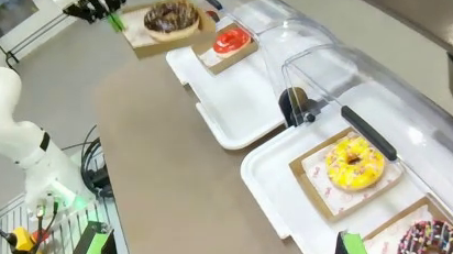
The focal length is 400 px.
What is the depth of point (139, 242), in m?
0.701
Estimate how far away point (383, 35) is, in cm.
208.1
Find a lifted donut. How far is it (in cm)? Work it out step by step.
Position in the image: (172, 17)
Edges: (144, 25), (198, 16)
Size in the image = √((198 − 144)² + (25 − 16)²) = 55 px
True size ≈ 9.0 cm
Depth = focal length × true size / size in the image = 400 × 9.0 / 55 = 65.5 cm
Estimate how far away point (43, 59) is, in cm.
376.6
